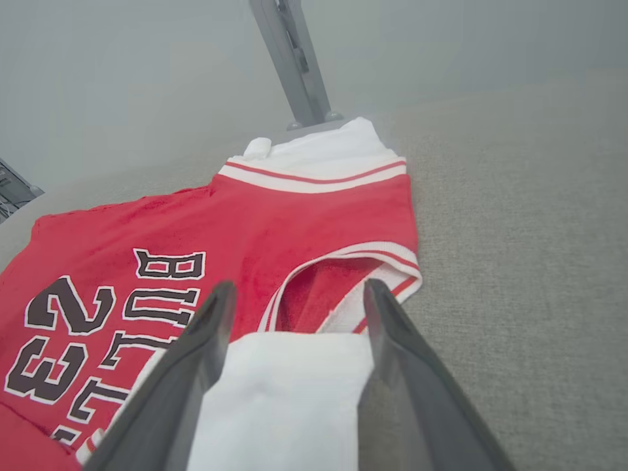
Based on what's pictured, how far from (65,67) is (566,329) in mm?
910

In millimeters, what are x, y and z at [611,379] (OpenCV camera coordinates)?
(107, 52, 114)

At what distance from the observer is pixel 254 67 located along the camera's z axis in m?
0.587

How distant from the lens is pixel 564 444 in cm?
10.5

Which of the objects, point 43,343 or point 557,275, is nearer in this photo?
point 557,275

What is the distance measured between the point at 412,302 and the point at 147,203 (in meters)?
0.252

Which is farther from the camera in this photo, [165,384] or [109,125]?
[109,125]

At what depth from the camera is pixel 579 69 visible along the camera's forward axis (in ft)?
1.561

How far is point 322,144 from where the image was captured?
280 mm

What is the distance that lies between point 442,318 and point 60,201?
20.92 inches

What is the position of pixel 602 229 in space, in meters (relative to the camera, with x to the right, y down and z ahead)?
(0.136, -0.003, 0.156)

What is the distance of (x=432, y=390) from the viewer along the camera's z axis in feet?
0.220

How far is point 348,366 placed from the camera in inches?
4.72

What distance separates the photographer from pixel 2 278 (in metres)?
0.307

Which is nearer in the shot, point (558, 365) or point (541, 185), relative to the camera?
point (558, 365)

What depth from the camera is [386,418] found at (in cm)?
12.5

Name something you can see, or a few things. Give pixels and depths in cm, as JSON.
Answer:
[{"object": "white sleeve", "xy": [282, 392], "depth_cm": 11.9}]

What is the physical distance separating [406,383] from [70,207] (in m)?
0.484
